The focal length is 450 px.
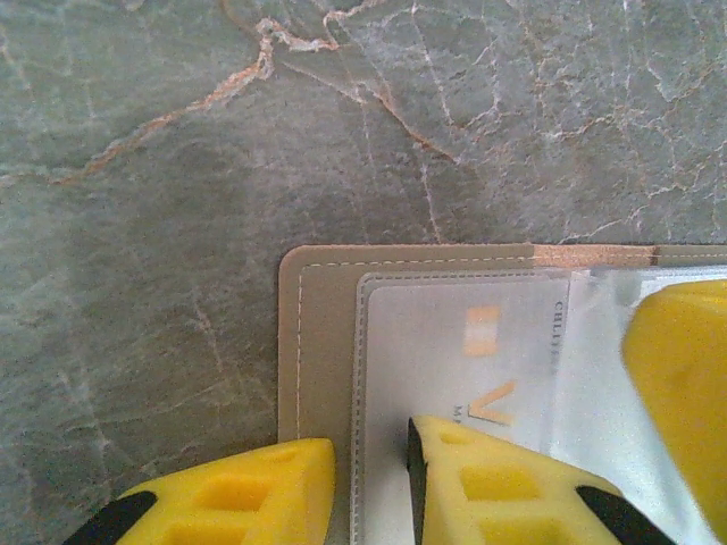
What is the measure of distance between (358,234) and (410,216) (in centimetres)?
1.2

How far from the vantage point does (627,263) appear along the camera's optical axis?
0.121 m

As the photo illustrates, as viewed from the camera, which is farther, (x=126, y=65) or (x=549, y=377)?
(x=549, y=377)

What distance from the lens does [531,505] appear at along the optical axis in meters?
0.058

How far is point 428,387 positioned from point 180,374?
5.2 centimetres

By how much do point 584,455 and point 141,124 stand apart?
128mm

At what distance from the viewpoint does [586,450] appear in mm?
118

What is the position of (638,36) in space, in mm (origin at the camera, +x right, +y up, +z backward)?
(69, 58, -109)

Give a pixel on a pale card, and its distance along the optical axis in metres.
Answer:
[454,341], 0.100 metres

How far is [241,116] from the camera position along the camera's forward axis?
76 mm

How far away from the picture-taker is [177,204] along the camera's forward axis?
75mm

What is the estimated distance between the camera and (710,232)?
134 mm

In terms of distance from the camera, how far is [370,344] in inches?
3.65

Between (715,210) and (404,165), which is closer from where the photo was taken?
(404,165)

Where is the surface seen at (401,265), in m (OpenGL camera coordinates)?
(0.009, 0.002, -0.094)

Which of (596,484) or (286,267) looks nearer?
(596,484)

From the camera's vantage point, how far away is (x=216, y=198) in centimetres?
7.7

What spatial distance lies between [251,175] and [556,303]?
78 millimetres
